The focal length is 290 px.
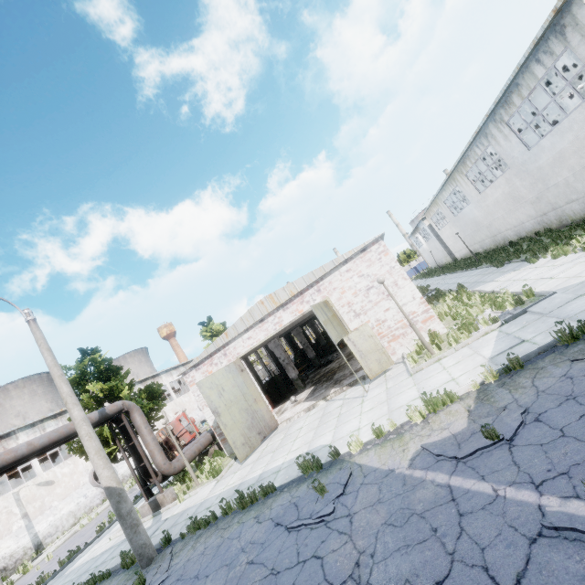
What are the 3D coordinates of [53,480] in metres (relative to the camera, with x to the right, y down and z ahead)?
(-21.30, 16.74, 26.06)

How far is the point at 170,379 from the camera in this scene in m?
44.1

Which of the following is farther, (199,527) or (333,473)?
(199,527)

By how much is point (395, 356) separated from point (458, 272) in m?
20.3

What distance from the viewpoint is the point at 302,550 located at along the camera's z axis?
5.21 meters

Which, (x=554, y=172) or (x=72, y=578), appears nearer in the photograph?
(x=72, y=578)

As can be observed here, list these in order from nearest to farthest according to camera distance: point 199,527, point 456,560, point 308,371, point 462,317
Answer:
1. point 456,560
2. point 199,527
3. point 462,317
4. point 308,371

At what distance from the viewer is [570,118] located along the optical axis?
13.0 m

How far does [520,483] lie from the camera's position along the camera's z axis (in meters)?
3.88

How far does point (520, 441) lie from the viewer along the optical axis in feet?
14.9

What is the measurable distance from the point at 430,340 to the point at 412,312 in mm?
1511

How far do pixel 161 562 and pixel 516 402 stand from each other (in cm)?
1005

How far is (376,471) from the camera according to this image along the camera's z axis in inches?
241

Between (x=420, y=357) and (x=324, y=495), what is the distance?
6.81 meters

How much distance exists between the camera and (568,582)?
2676mm

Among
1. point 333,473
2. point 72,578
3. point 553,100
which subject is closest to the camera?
point 333,473

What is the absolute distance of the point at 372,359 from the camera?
39.7ft

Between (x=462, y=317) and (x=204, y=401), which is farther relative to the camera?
(x=204, y=401)

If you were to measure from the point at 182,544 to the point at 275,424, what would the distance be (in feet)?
21.0

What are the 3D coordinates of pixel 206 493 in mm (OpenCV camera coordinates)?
(-3431, 7969, 11617)

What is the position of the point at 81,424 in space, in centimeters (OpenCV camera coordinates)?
(-667, 418, 927)

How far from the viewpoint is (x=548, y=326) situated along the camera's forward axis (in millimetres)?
7414

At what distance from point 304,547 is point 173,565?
488 centimetres
